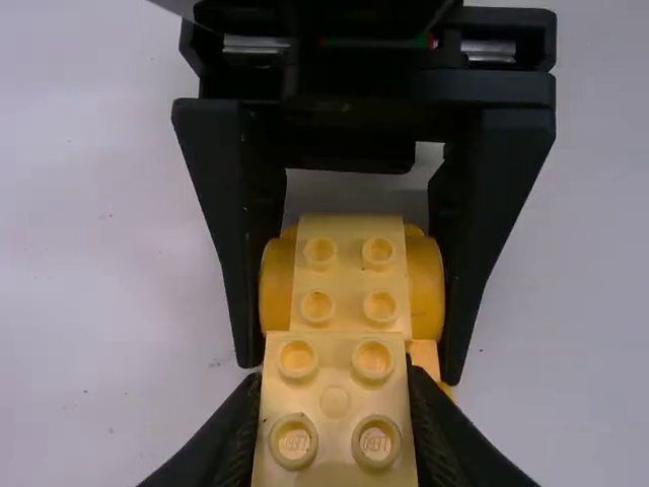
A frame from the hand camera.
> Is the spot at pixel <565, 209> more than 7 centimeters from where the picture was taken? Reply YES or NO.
YES
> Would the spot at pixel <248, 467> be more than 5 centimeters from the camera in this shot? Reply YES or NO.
YES
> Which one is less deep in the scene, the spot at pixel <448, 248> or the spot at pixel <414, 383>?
the spot at pixel <414, 383>
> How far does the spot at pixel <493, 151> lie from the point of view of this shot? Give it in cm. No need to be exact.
about 10 centimeters
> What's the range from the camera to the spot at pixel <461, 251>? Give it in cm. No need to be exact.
about 11 centimeters
